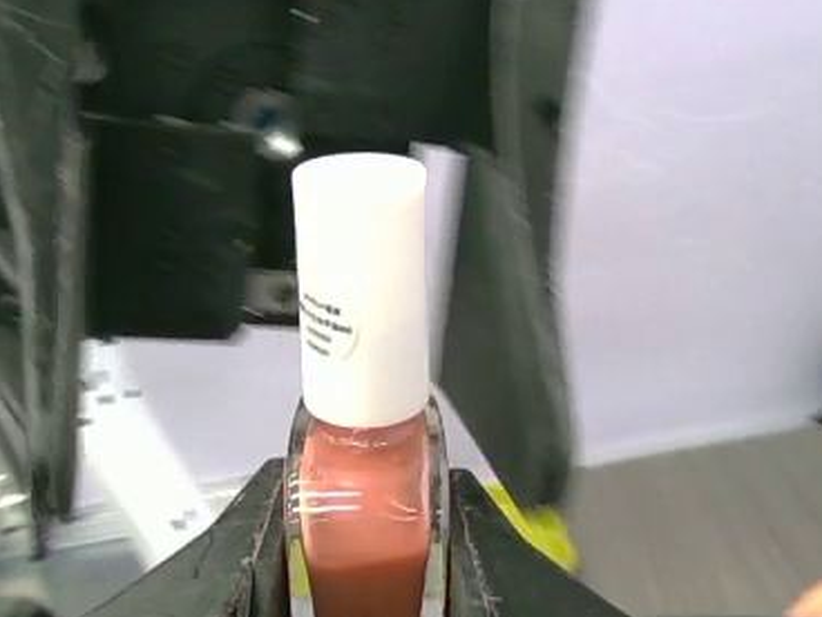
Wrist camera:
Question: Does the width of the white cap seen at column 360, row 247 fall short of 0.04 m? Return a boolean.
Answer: true

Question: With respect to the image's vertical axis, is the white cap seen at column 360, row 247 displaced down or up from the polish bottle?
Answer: up

